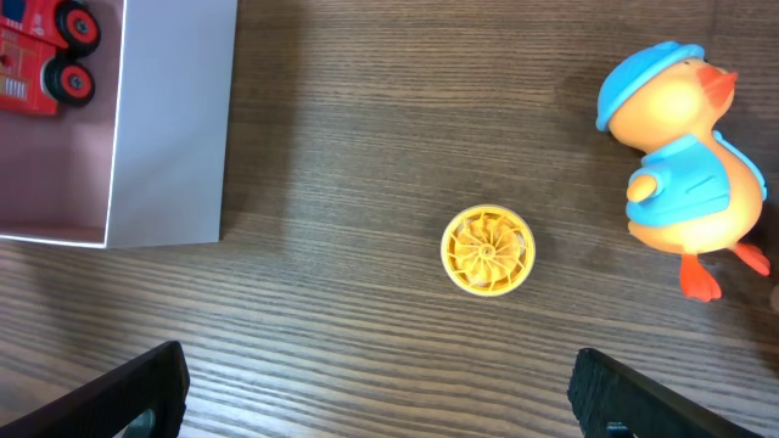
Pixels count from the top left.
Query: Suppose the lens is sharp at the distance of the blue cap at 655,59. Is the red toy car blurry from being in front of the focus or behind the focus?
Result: Behind the focus.
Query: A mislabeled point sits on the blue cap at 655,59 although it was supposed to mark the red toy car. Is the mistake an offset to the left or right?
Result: Right.
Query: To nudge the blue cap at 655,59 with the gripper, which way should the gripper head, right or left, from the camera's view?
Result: Right.
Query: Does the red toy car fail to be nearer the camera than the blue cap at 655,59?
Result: Yes.
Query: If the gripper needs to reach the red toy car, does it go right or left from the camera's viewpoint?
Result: Left.
